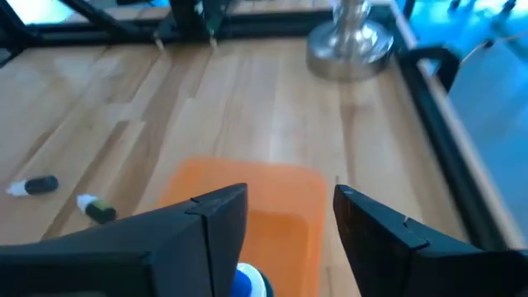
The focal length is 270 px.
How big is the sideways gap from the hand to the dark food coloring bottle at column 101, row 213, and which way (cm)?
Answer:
left: 17.7
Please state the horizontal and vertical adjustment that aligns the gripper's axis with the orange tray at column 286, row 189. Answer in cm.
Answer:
right: 0.8, then down: 8.2
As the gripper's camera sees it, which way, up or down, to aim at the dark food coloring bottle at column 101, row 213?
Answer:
down
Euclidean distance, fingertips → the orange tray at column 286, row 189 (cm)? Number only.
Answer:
17.5
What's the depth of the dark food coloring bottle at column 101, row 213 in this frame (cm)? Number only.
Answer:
26.4
